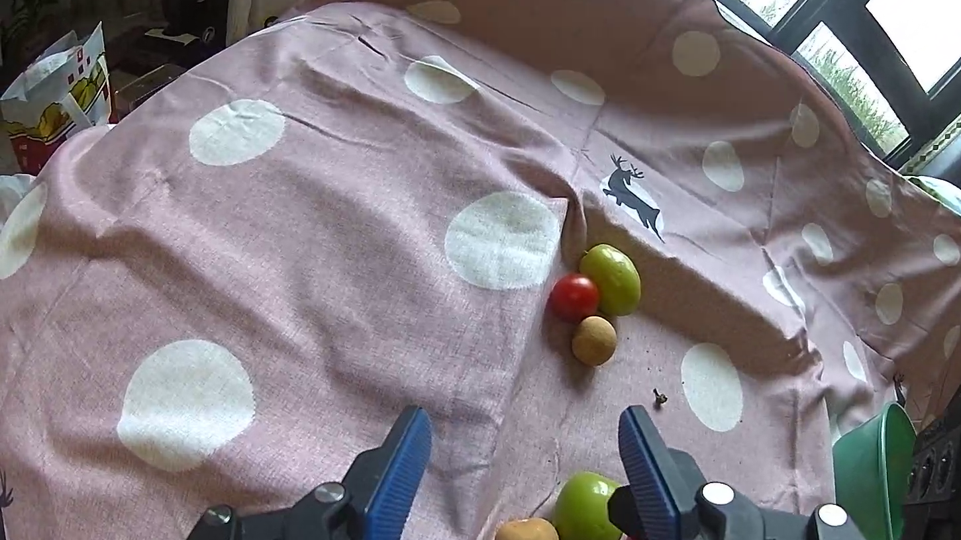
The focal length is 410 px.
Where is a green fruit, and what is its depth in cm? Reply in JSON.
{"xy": [605, 265], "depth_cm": 24.1}
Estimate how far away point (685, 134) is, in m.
0.424
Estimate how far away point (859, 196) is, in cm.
47.3
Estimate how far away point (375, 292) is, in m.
0.188
